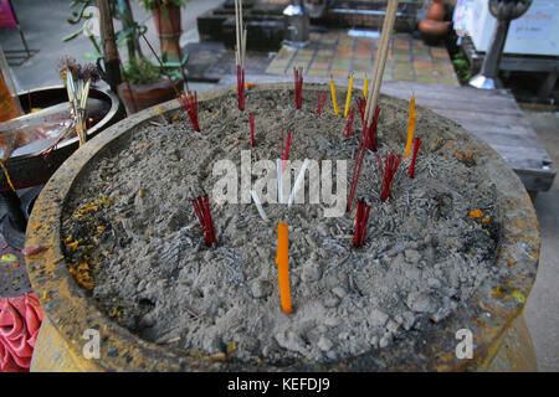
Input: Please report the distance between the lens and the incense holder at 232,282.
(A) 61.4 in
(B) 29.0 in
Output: B
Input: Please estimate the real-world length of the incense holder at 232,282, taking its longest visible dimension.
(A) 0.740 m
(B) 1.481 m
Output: A
